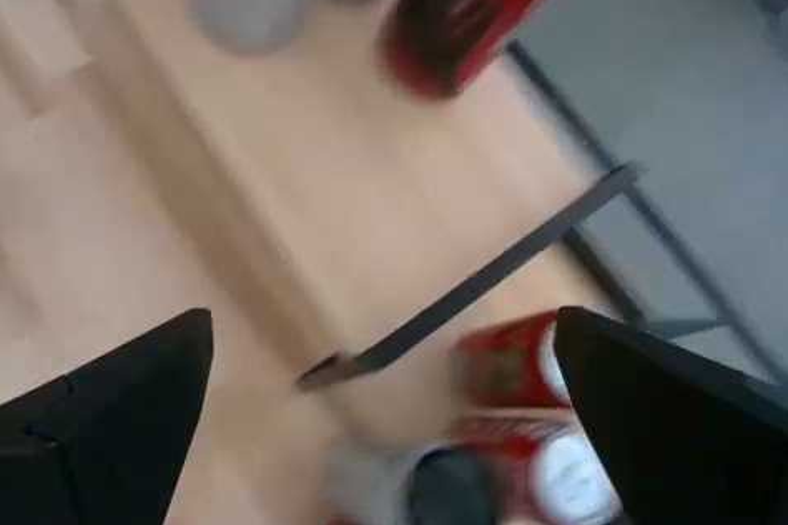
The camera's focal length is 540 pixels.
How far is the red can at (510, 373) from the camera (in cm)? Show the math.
Physical size ≈ 5.4 cm
Endpoints: (503, 325), (515, 406)
Apparent size = sqrt((515 - 503)^2 + (406 - 325)^2) = 82 px
Depth = focal length * physical size / apparent size = 540 * 5.4 / 82 = 35.6 cm
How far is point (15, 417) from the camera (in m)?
0.063
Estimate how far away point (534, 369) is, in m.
0.330
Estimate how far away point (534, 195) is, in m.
0.331
